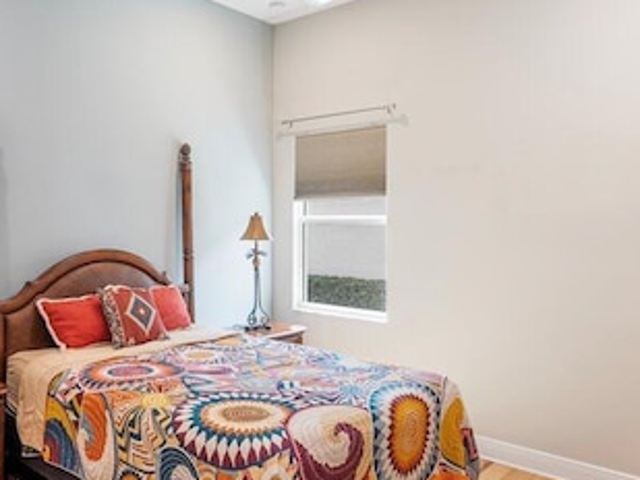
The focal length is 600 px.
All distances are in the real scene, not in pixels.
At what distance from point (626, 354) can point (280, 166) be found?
2.70 m

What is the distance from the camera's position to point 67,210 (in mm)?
3493

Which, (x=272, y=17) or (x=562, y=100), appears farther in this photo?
(x=272, y=17)

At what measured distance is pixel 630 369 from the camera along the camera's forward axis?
3.72 m

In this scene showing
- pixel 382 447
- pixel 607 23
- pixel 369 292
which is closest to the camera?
pixel 382 447

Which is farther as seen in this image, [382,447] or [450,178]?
[450,178]

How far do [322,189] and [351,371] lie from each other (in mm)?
2174

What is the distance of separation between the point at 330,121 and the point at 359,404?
2.78 metres

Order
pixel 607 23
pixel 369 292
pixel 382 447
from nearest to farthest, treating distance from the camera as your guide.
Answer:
pixel 382 447 → pixel 607 23 → pixel 369 292

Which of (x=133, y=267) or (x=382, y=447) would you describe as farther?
(x=133, y=267)

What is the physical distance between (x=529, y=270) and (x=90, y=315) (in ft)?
8.67

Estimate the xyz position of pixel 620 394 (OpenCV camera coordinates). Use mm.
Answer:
(1572, 816, 3750)

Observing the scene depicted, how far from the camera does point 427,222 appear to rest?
435 centimetres

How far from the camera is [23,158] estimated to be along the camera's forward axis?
3235mm

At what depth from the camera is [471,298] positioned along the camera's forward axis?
421 centimetres

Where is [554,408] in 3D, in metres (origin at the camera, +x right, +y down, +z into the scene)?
(1.30, 0.96, 3.94)

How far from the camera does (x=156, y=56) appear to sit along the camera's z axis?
4.04 meters

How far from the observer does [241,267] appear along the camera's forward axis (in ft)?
16.1

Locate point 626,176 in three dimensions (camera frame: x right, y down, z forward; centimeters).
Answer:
(163, -37, 368)

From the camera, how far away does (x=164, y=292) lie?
3.83 m

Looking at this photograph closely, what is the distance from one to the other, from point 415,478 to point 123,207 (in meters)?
2.38

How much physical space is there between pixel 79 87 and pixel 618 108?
3126mm

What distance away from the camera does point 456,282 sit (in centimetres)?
426
